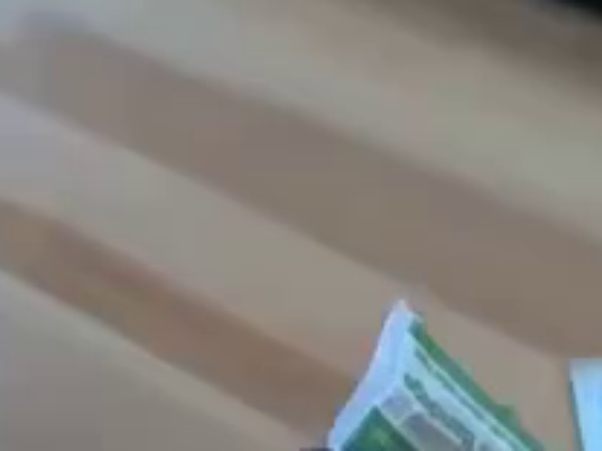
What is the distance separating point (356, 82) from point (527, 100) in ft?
0.152

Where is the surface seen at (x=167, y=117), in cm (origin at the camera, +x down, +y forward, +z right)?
(-2.8, 25.5, -3.6)

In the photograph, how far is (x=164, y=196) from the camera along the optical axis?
0.792 feet

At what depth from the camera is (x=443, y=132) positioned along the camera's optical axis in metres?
0.254

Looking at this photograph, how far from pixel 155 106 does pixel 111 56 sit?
0.022m

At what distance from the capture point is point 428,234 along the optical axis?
23.7 centimetres

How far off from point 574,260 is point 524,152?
3.3cm

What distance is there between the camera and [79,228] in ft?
0.774

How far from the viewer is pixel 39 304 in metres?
0.224

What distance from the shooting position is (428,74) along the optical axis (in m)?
0.265

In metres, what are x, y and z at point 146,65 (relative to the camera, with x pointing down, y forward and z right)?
(-0.044, 0.264, -0.043)

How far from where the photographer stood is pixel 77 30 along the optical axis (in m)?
0.271

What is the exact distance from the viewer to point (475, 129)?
0.255m

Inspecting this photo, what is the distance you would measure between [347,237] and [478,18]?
0.270 feet

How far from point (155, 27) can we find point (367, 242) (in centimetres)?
9.1

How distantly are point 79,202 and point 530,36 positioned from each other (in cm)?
13.3

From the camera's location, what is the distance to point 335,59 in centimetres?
26.7

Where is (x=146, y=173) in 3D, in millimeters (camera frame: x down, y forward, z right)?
(-13, 245, -40)
